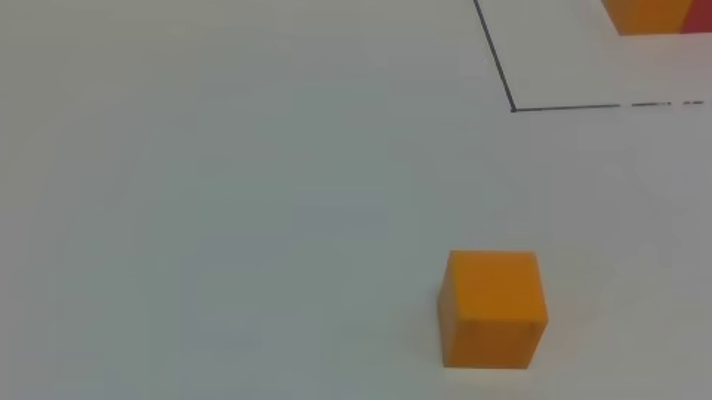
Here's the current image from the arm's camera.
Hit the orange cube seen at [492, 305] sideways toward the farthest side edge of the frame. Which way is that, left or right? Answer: left
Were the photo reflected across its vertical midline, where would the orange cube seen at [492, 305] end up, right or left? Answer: left
